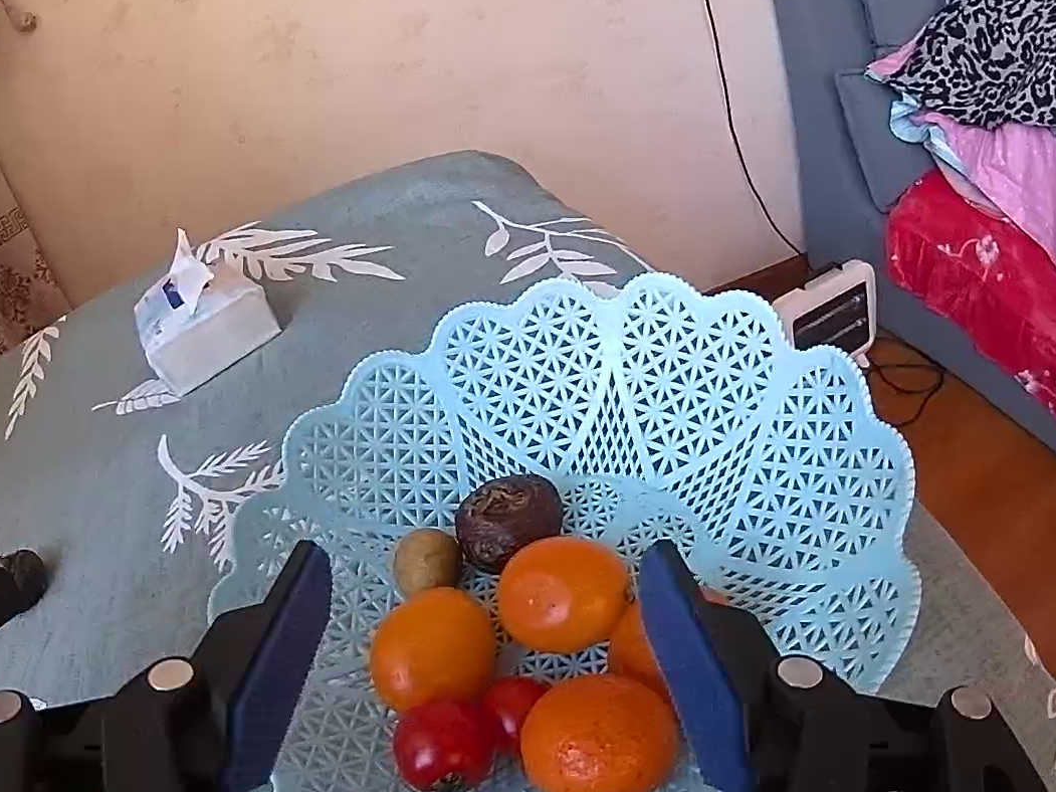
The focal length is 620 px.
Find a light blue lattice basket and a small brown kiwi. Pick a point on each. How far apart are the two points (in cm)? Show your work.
Light blue lattice basket: pixel (688, 383), depth ~ 22.3 cm
Small brown kiwi: pixel (427, 559), depth ~ 20.8 cm
Difference in the image plane ~ 11.4 cm
Depth difference = 22.3 - 20.8 = 1.5 cm
Straight-line distance = sqrt(difference in the image plane**2 + depth difference**2) = sqrt(11.4**2 + 1.5**2) = 11.5 cm
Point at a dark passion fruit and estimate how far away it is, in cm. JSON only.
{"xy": [509, 519], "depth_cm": 20.8}
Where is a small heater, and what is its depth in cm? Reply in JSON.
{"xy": [829, 313], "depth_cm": 112.7}
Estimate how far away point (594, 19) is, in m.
1.082
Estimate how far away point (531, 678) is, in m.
0.167
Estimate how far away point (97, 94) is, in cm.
91.1
